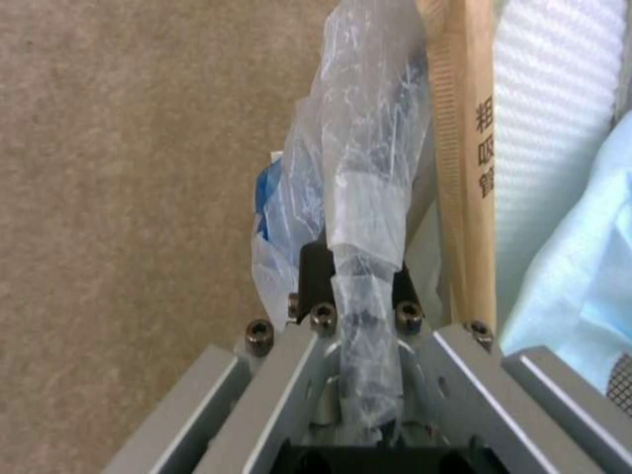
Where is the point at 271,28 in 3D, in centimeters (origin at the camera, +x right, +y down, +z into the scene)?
(-6.0, -21.4, 43.3)

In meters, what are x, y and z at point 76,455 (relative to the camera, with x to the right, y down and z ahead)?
(-0.210, 0.143, 0.278)

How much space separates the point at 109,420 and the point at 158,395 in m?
0.043

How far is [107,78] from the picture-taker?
360mm

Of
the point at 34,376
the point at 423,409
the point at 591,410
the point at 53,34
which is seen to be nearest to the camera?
the point at 591,410

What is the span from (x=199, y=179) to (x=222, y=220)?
0.044 m

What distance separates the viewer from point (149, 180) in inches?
13.64

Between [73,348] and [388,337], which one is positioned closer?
[388,337]

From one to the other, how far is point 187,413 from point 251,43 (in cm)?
41.8

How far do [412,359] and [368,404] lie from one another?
0.056 feet

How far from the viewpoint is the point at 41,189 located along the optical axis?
31.7cm

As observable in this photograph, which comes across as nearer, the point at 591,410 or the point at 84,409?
the point at 591,410

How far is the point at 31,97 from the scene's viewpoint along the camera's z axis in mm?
336

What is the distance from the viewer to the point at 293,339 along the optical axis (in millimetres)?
89

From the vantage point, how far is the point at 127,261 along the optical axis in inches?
12.71

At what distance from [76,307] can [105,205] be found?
3.19 inches

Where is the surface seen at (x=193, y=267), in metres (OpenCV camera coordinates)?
(-0.130, 0.023, 0.340)

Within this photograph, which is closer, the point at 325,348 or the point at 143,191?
the point at 325,348

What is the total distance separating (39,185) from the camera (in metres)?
0.317

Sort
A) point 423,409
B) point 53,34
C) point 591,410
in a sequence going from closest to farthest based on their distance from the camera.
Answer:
point 591,410 < point 423,409 < point 53,34

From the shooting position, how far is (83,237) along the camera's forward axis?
12.47 inches

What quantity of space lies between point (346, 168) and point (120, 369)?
0.958ft

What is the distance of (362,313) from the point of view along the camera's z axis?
10.1 cm
